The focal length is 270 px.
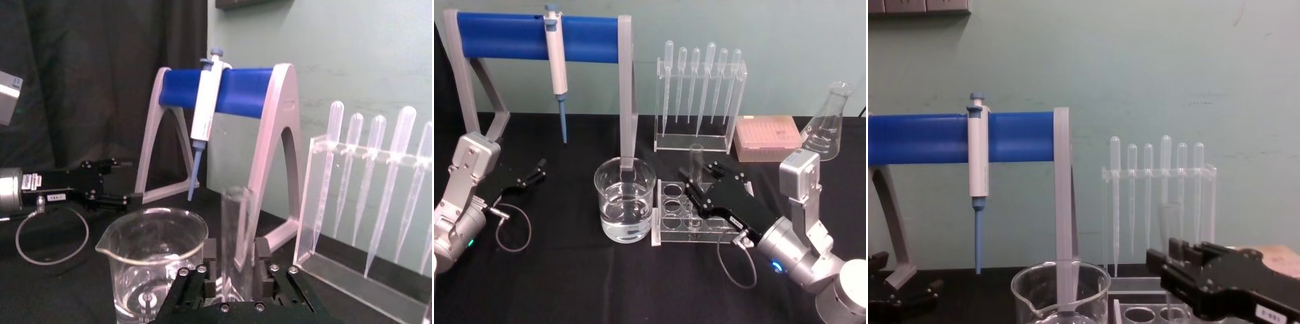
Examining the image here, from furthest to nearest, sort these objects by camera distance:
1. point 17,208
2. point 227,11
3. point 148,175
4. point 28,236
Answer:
point 227,11 > point 148,175 > point 28,236 > point 17,208

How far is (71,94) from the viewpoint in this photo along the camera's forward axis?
732mm

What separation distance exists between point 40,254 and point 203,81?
0.35 meters

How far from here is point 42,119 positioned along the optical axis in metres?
0.69

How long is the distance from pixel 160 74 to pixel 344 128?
0.48 meters

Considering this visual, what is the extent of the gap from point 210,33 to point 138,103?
34.3cm

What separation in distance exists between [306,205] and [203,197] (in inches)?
11.74

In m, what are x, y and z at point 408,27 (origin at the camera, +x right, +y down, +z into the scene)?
(0.403, -0.281, 0.549)

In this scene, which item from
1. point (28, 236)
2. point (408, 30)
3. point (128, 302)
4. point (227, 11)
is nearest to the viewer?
point (128, 302)

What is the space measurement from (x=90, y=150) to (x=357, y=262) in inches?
29.80

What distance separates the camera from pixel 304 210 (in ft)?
1.14

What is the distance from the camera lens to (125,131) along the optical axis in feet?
2.85

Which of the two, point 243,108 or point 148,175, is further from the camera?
point 148,175

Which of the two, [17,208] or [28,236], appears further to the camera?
[28,236]

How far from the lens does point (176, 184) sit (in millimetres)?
643

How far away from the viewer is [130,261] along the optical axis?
201 mm

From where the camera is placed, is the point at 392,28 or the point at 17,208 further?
the point at 392,28

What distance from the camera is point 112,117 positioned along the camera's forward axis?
82.8 centimetres

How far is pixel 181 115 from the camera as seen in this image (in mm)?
574

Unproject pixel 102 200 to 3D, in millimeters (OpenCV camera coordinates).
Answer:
(-154, 51, 360)

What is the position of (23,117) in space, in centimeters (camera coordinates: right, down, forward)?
(-48.3, -11.3, 66.1)

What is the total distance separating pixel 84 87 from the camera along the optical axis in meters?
0.75

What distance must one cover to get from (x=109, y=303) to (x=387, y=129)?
0.65 meters
